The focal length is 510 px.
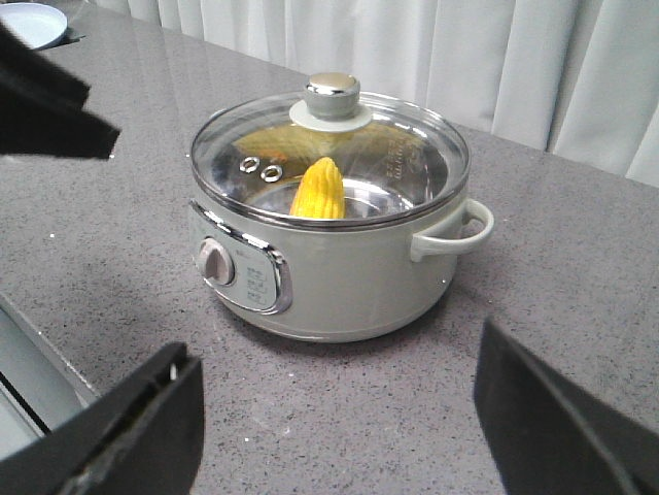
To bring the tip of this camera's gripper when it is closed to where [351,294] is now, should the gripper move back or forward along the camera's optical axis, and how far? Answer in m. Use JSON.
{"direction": "forward", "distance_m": 0.262}

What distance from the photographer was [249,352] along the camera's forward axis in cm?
43.2

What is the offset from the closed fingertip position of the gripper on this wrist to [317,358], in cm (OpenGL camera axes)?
(-1.0, -7.1, -31.0)

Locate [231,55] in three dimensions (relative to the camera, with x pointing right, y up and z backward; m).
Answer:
(-0.196, 0.371, -1.051)

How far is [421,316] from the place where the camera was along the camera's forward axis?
1.535ft

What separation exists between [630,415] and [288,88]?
72.1 cm

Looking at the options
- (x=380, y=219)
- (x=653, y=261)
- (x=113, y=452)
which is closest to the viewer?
(x=113, y=452)

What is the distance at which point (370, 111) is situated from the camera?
426 mm

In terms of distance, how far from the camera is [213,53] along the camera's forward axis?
1056 millimetres

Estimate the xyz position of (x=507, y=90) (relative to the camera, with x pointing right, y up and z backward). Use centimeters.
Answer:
(25.4, 20.4, -71.7)

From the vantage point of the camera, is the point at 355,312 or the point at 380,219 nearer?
the point at 380,219

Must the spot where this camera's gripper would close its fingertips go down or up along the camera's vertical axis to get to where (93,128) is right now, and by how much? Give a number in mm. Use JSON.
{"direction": "up", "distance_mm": 96}

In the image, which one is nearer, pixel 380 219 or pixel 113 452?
pixel 113 452

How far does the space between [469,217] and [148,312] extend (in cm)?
29.7

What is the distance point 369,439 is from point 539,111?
0.532 meters

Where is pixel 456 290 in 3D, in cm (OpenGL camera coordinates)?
(12.7, -5.3, -49.6)

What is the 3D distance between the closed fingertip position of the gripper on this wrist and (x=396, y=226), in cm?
24.7

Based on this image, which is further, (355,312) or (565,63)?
(565,63)

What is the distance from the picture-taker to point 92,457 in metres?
0.071

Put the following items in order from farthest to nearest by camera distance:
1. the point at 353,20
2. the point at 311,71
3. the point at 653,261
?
the point at 311,71, the point at 353,20, the point at 653,261

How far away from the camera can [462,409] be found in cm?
39.0

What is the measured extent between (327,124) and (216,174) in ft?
0.329

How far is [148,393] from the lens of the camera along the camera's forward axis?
3.53 inches

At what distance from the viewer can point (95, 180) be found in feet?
2.135

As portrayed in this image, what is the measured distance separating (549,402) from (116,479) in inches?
2.68

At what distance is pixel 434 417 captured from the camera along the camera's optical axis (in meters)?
0.385

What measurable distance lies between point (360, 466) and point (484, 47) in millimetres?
584
